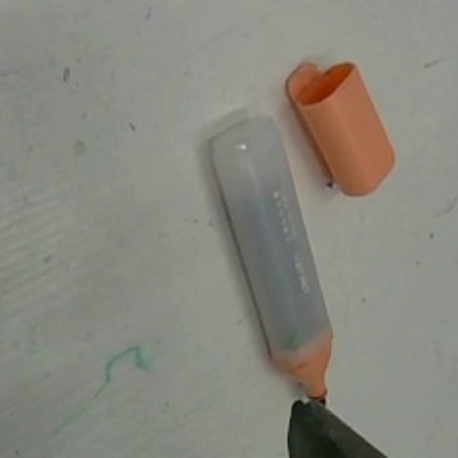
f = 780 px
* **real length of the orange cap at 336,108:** 45 mm
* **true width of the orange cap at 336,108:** 23 mm
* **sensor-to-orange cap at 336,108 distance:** 239 mm
